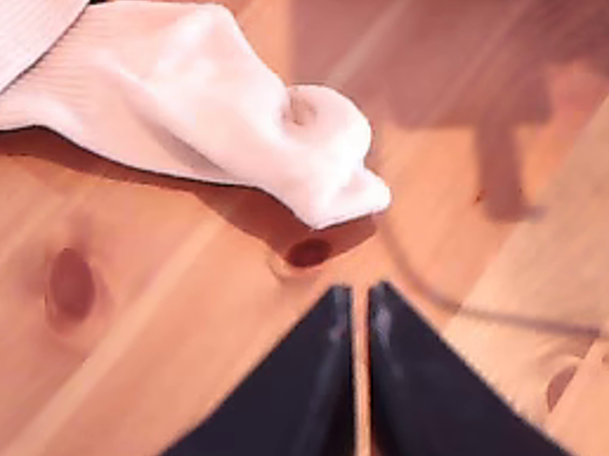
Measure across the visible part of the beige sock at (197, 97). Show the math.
Real size ≈ 6.9 cm
Edge pixels: (176, 176), (223, 7)
Apparent size = √((223 - 176)² + (176 - 7)²) = 175 px
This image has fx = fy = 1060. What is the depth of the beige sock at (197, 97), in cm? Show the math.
Distance from the camera = focal length · real size / apparent size = 1060 · 6.9 / 175 = 41.8 cm
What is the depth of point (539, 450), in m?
0.089
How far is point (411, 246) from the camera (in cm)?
38.7
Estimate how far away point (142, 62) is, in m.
0.403
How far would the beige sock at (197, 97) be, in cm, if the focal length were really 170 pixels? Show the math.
Distance from the camera = focal length · real size / apparent size = 170 · 6.9 / 175 = 6.7 cm
